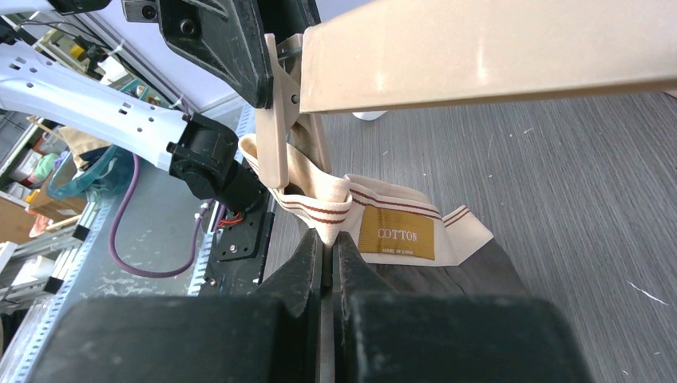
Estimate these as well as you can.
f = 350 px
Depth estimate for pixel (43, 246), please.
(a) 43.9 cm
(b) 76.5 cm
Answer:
(b)
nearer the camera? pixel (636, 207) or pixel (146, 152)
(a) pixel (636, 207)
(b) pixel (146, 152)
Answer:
(a)
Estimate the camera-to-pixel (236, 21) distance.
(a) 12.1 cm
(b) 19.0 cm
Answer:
(a)
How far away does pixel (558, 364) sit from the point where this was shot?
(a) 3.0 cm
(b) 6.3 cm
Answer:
(a)
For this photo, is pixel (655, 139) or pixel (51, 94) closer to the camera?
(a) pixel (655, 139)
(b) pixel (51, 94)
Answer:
(a)
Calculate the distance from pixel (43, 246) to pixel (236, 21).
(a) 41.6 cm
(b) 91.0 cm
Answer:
(b)
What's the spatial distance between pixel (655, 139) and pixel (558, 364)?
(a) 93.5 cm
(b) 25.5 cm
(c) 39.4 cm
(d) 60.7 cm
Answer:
(c)
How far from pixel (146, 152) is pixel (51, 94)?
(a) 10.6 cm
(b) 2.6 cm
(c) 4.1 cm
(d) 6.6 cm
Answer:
(a)
